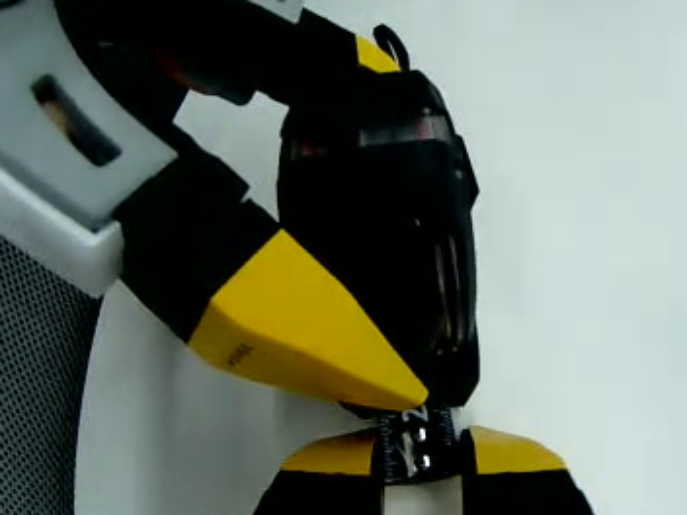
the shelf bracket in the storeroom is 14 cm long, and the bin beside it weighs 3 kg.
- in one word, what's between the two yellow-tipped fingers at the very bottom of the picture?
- tape
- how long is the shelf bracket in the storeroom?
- the shelf bracket is 14 cm long.
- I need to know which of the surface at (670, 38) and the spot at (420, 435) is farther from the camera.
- the surface at (670, 38)
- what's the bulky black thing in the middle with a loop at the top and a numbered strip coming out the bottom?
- a tape measure
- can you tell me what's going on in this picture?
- a black tape measure is held by a grey, black and yellow gripper over a white surface, with its numbered strip between two more yellow-tipped fingers at the bottom.
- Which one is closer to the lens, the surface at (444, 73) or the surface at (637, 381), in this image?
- the surface at (637, 381)
